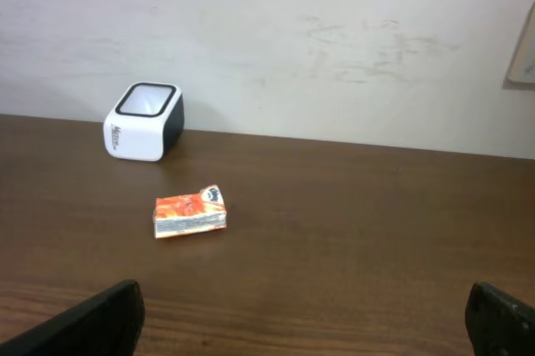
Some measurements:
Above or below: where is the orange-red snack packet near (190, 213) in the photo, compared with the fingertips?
above
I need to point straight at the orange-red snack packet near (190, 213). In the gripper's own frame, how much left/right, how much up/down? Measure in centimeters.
12.1 cm to the left / 11.2 cm down
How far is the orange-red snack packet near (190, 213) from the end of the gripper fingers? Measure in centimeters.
~28.6 cm
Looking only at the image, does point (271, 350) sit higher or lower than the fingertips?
lower
